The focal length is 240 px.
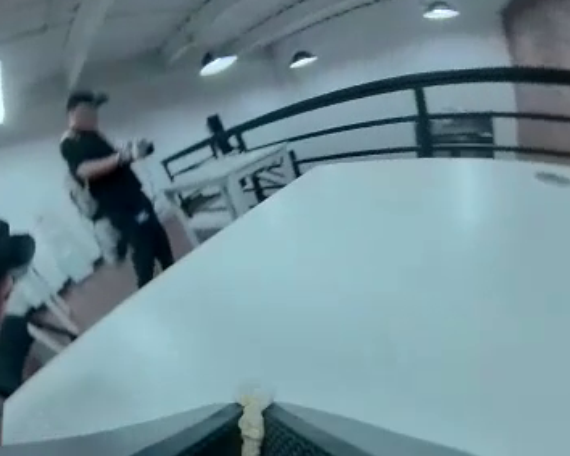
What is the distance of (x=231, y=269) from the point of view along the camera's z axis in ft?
0.92

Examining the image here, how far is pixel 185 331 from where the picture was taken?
0.656 ft

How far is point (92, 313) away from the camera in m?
1.87

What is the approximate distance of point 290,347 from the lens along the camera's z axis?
15.9 centimetres

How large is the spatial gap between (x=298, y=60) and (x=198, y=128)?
224.4 centimetres

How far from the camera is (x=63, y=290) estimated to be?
263.4 centimetres

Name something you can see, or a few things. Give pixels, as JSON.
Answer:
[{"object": "thin cream tissue", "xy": [251, 424]}]

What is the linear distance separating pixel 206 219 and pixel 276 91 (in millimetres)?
3875

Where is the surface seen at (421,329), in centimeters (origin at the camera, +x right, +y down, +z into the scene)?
(9.4, 6.4, 14.5)

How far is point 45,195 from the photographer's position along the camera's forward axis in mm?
2457

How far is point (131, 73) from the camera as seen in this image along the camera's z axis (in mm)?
3170

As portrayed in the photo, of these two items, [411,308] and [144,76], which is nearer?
[411,308]

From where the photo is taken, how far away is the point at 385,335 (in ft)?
0.49

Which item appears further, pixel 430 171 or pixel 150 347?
pixel 430 171

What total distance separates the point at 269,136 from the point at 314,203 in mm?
5034

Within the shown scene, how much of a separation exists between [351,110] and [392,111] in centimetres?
79.2

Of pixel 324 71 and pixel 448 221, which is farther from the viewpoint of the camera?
pixel 324 71

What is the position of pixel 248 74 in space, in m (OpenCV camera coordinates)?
(-0.661, -3.127, 4.694)
